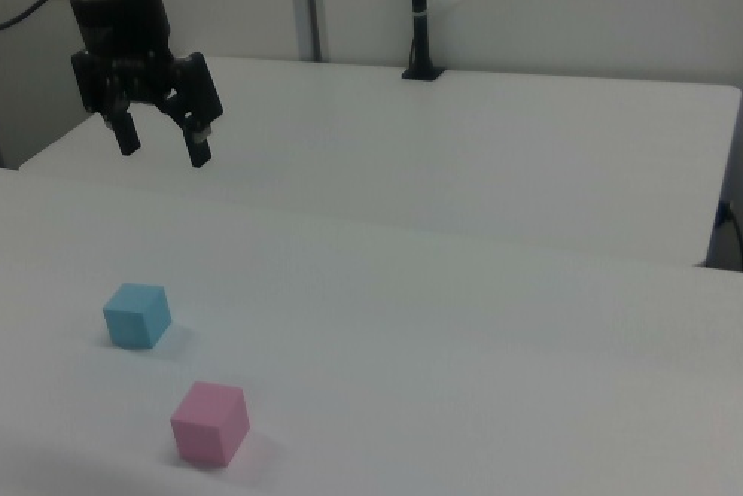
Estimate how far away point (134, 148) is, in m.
0.879
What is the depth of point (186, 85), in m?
0.765
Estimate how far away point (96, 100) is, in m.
0.852
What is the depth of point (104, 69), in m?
0.815
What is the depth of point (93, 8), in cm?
74.7
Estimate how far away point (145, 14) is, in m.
0.753
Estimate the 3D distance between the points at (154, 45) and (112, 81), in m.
0.062
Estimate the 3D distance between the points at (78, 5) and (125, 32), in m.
0.051
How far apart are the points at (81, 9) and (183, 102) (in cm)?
11.7
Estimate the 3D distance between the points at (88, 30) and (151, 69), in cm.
6.1
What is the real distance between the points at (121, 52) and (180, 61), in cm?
5.0
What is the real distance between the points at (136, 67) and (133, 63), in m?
0.005
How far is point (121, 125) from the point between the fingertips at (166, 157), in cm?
5.3
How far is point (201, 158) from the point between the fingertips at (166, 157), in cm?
5.4
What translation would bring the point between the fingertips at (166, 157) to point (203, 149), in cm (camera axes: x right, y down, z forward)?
3.9, -0.2, -4.4
